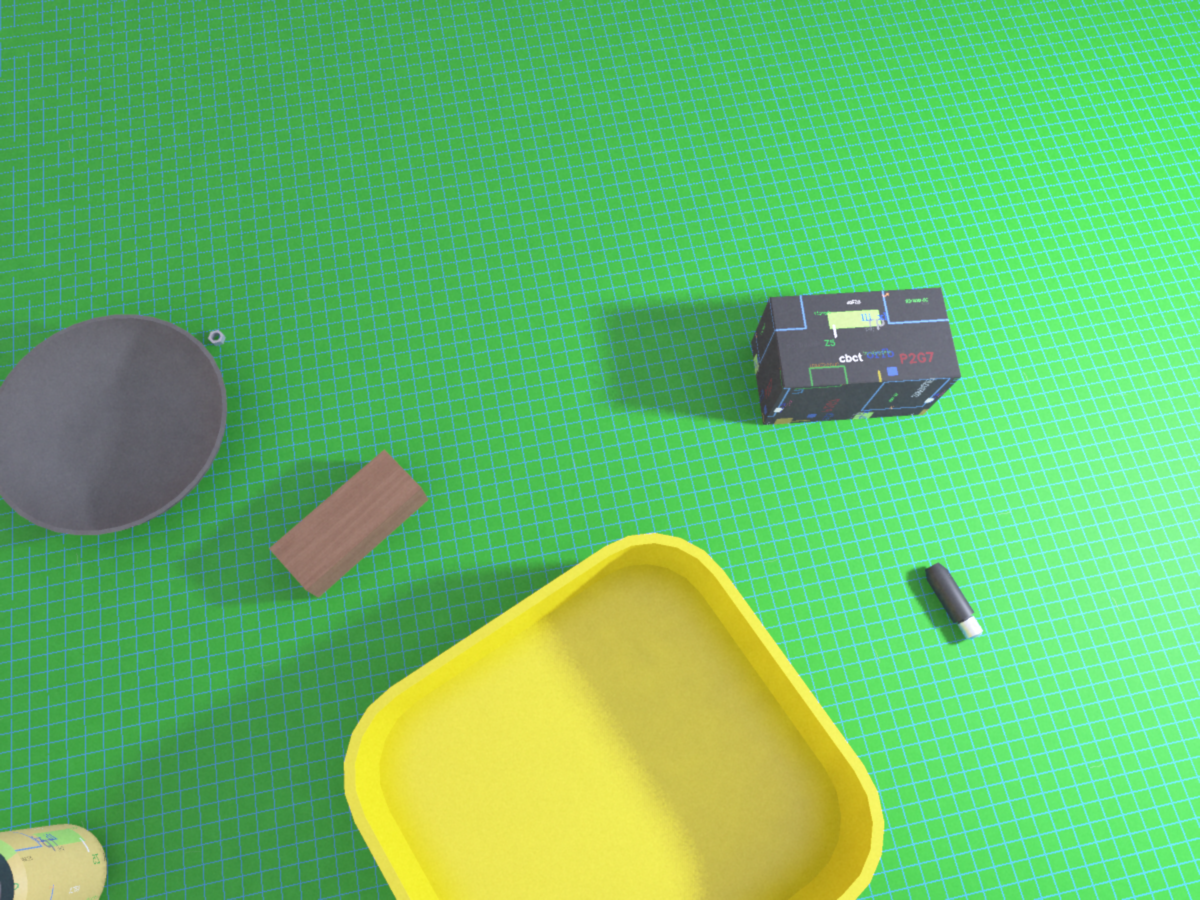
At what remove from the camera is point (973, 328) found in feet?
2.201

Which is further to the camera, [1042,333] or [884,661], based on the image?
[1042,333]

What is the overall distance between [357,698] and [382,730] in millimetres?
40

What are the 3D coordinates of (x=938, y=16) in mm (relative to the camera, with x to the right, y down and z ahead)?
(294, -377, 769)

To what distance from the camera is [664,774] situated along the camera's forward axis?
56.0cm

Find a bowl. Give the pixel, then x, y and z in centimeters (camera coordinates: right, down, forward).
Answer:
(109,424), at (-34.8, -1.8, 62.7)

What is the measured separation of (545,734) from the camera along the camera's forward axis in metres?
0.566

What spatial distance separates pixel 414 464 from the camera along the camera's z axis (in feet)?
2.056

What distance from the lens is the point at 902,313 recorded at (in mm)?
595

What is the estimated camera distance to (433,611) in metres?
0.593

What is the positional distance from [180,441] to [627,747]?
0.375 meters

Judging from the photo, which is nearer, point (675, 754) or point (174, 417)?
point (675, 754)

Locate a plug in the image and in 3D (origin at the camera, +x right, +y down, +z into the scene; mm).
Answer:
[953, 600], at (235, 100, 588)

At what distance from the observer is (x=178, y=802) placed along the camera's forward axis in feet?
1.809

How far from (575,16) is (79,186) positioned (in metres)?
0.427

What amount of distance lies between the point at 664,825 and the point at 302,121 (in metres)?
0.599

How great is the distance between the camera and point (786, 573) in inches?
23.89

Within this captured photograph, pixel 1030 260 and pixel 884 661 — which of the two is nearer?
pixel 884 661

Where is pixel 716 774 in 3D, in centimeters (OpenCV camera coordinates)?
(7.4, 20.6, 56.1)
